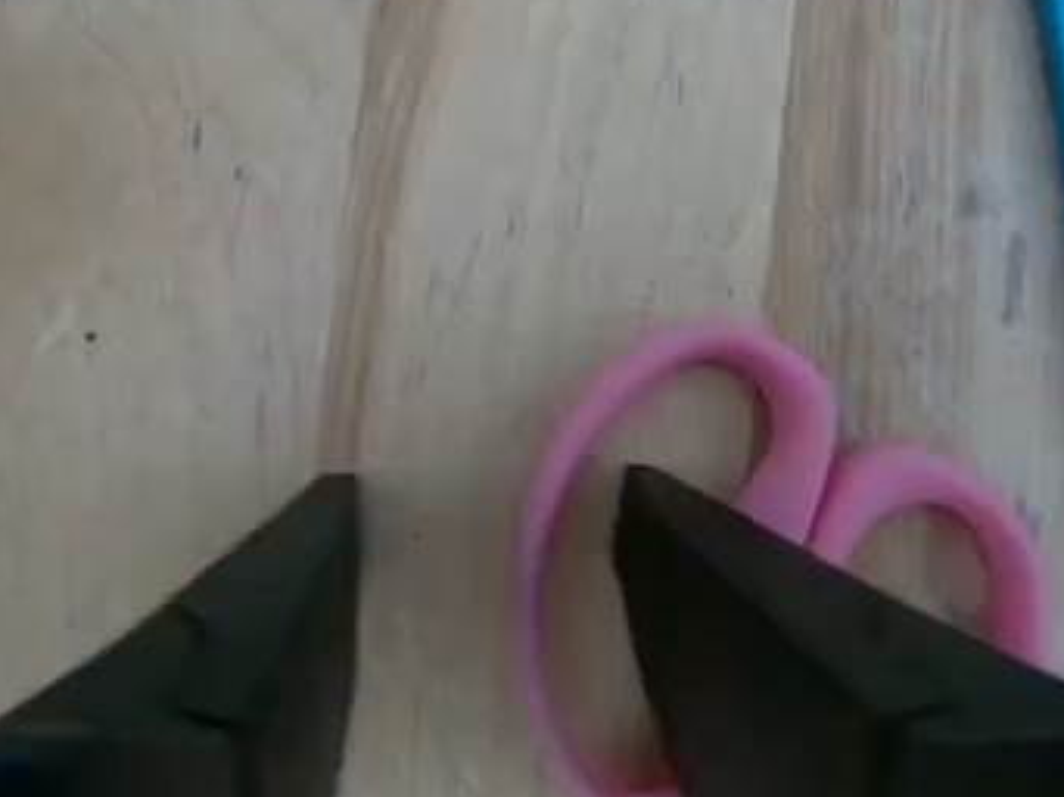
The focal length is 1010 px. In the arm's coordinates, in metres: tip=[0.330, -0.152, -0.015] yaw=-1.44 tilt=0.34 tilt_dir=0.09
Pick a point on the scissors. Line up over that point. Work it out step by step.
Scissors: pixel (819, 493)
Where the gripper would land: (481, 504)
Error right in the image ≈ 0.032 m
Error up in the image ≈ 0.003 m
Image right, in the arm's axes = (cos(yaw), sin(yaw)) = (cos(-1.44), sin(-1.44)) = (0.130, -0.991)
Image up, in the arm's axes = (-sin(yaw), cos(yaw)) = (0.991, 0.130)
Move = error right * image right + error up * image up = 0.032 * (0.130, -0.991) + 0.003 * (0.991, 0.130) = (0.007, -0.031) m
Goal = tip + move = (0.330, -0.152) + (0.007, -0.031) = (0.337, -0.183) m
Length of the move = sqrt(0.007^2 + (-0.031)^2) = 0.032 m
Already lined up (within 0.02 m)? 0.032 >= 0.02, so no
